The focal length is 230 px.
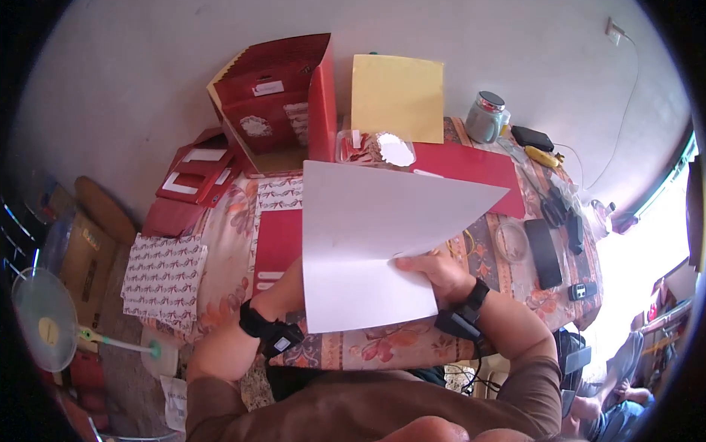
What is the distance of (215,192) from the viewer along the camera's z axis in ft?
1.460

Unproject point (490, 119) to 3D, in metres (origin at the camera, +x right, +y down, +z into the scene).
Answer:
(0.337, -0.244, 0.452)

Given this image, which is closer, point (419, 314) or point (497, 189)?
point (497, 189)

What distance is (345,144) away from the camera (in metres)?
0.487

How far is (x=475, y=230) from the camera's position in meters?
0.400

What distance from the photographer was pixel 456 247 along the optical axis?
1.263 feet

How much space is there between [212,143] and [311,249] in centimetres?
49.0

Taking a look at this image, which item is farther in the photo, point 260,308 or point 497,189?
point 260,308

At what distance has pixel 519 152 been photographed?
0.499 m

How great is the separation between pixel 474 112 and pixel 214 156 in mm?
665

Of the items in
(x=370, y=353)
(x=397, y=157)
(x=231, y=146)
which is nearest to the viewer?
(x=370, y=353)

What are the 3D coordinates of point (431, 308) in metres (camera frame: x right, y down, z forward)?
(0.106, 0.119, 0.286)

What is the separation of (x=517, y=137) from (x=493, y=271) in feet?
1.486

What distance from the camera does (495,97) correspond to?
42.8 centimetres

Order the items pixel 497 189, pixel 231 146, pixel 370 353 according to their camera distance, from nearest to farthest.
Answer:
pixel 497 189, pixel 370 353, pixel 231 146

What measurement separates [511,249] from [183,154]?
0.852m

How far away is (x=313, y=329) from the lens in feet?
0.810

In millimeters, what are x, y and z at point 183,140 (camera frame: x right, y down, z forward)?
(-547, -254, 563)

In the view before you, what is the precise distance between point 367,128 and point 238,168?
1.038 feet

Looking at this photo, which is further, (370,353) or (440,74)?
(440,74)

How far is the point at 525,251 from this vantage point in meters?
0.366

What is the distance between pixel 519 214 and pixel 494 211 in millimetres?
65

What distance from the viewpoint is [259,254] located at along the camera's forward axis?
15.50 inches
